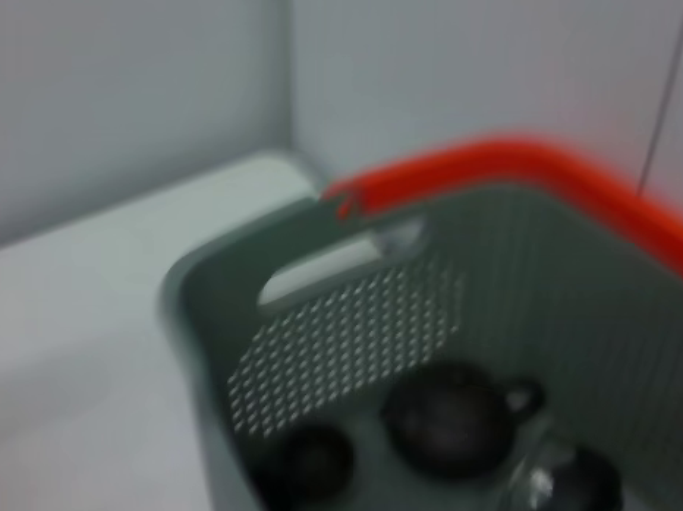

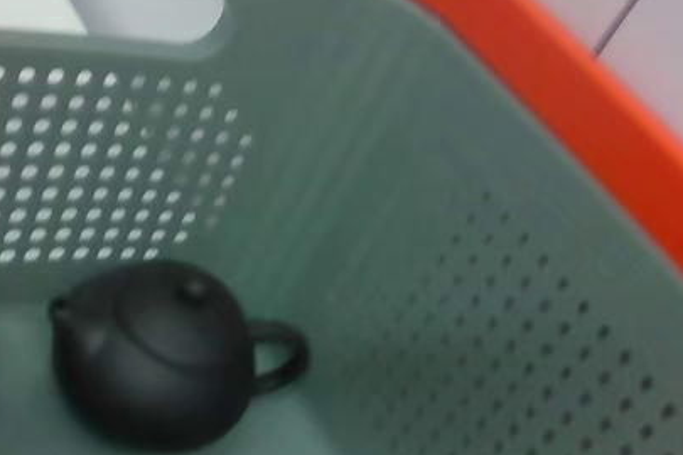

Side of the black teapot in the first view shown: right.
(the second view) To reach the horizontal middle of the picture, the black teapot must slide right.
